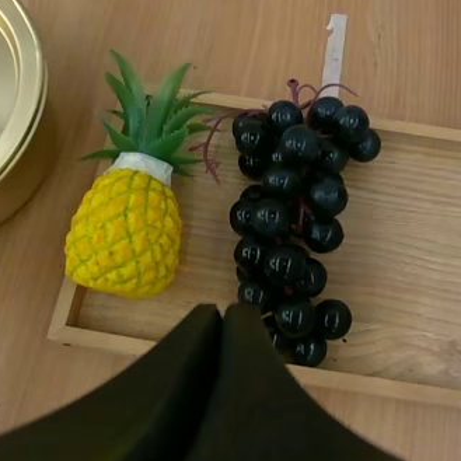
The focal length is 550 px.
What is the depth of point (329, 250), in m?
0.29
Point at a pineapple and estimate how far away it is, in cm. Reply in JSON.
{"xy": [122, 244], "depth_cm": 26.3}
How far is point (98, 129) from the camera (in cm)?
35.7
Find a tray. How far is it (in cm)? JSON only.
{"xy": [437, 265], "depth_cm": 31.9}
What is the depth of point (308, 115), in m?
0.32
